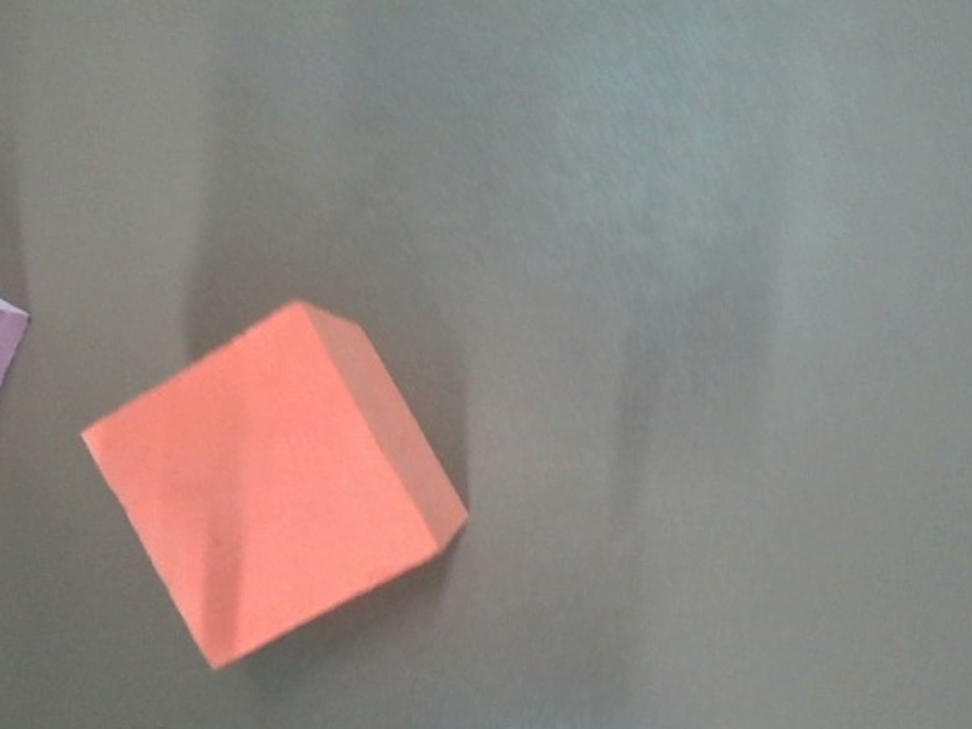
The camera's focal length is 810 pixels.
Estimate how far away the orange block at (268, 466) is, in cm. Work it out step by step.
Real size ≈ 6.2 cm
Edge pixels: (206, 358), (345, 599)
Size in the image = √((345 − 206)² + (599 − 358)²) = 278 px
Depth = focal length × real size ÷ size in the image = 810 × 6.2 ÷ 278 = 18.1 cm
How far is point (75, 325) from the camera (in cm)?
24.0
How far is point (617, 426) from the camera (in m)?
0.224
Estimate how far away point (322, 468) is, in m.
0.177
